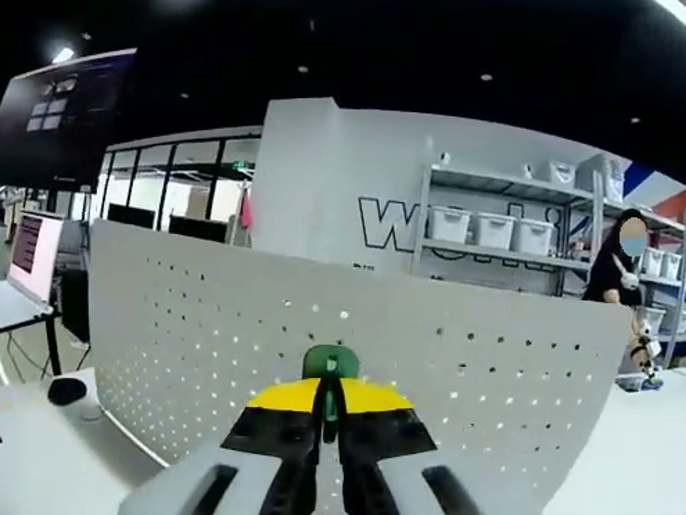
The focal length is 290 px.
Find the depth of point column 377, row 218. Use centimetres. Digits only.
269.4
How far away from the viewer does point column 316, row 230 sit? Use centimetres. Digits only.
274.7
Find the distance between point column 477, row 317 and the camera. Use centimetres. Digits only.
20.7
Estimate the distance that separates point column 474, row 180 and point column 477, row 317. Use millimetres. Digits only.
2232
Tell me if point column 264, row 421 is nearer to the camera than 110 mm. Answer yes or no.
Yes
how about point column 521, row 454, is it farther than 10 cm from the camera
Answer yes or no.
Yes
